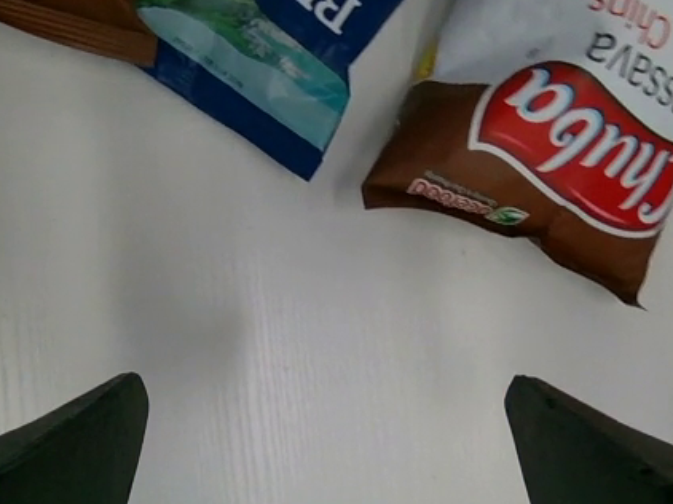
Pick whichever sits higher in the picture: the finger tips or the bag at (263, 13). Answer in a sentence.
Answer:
In the picture, the bag at (263, 13) appears higher than the finger tips.
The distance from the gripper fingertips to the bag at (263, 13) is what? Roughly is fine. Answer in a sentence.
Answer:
The distance from the fingertips to the bag at (263, 13) is 19 centimeters.
